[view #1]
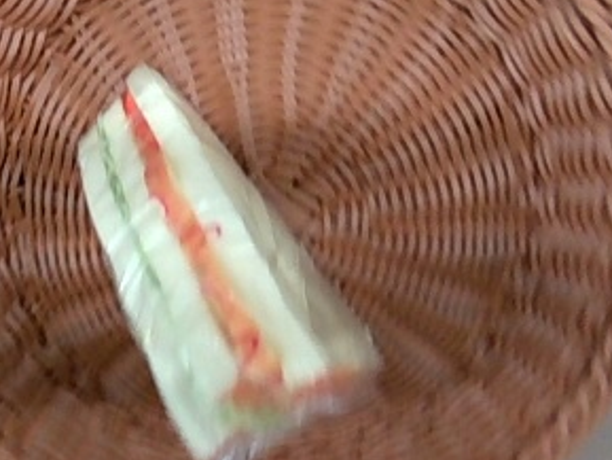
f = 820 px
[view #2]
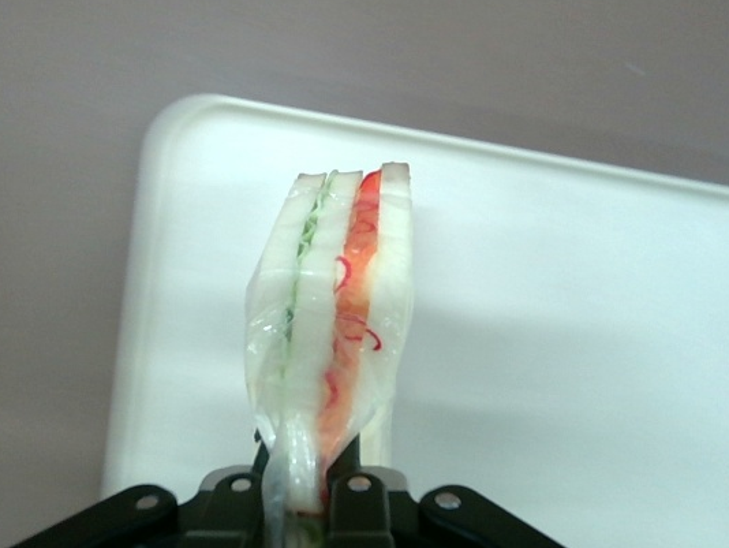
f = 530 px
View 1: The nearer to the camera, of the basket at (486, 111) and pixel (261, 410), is pixel (261, 410).
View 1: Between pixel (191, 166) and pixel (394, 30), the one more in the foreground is pixel (191, 166).
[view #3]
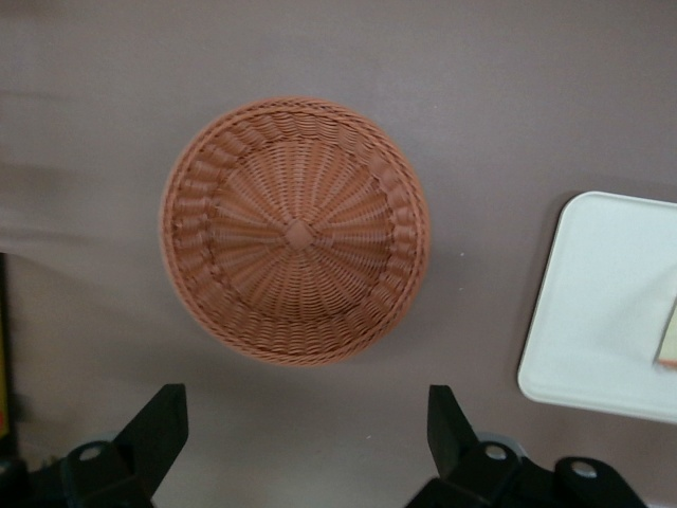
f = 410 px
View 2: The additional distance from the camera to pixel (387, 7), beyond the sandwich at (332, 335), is 0.13 meters.
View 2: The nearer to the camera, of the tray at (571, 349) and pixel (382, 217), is pixel (382, 217).
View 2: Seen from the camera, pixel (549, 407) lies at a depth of 0.30 meters.
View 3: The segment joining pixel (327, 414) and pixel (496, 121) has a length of 0.42 meters.
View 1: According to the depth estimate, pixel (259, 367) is 0.23 meters from the camera.
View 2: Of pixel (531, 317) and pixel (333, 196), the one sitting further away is pixel (531, 317).
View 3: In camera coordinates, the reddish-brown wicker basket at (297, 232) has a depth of 0.48 meters.
